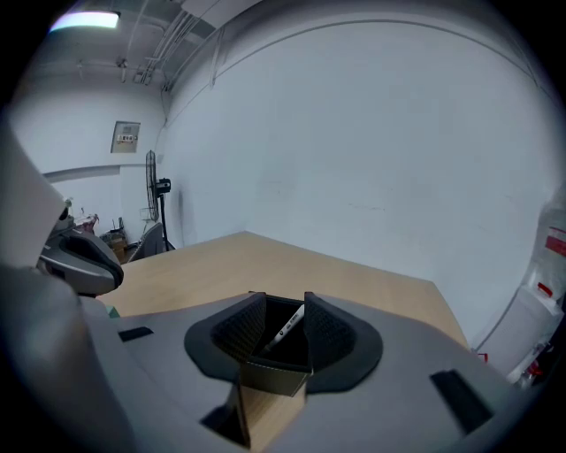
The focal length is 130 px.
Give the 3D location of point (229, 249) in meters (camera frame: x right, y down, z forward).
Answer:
(-0.229, 0.102, 0.538)

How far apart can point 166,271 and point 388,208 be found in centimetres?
78.6

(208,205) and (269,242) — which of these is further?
(208,205)

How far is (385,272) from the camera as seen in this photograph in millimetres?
436

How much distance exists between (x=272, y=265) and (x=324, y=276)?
0.584ft

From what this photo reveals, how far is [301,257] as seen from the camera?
1.773 ft

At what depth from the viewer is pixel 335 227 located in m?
0.534

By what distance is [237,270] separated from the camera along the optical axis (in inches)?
16.02

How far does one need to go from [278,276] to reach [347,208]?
362mm

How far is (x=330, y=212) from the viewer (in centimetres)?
53.3

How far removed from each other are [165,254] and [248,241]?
1.213 feet

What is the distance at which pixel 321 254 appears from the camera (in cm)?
57.7

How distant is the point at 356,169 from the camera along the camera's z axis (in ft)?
1.466

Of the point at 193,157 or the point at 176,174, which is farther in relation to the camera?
the point at 176,174

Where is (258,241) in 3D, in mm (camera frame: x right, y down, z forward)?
(-126, 76, 664)

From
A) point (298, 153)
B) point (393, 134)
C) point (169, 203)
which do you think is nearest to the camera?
point (393, 134)

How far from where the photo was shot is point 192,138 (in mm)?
983
